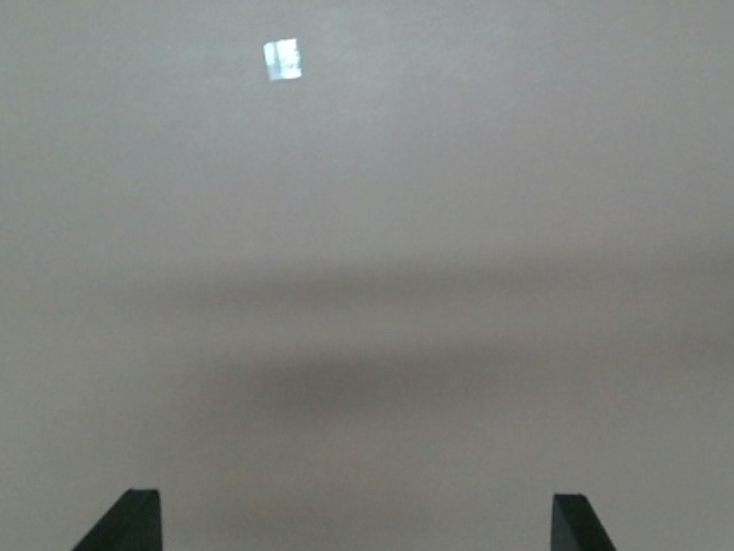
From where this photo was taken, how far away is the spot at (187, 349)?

around 580 mm

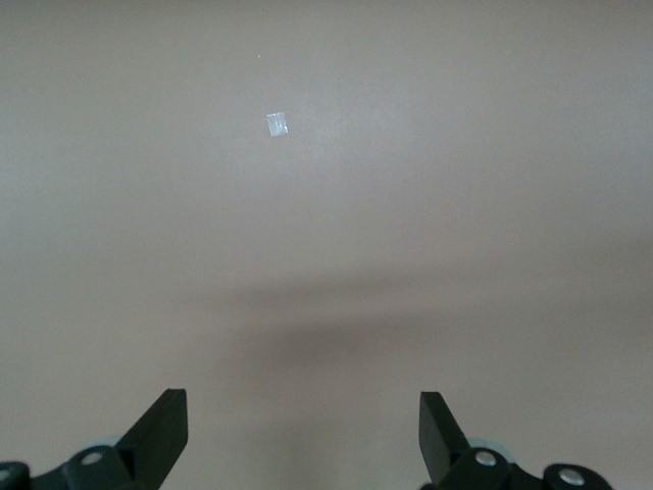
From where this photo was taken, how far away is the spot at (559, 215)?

around 561 mm

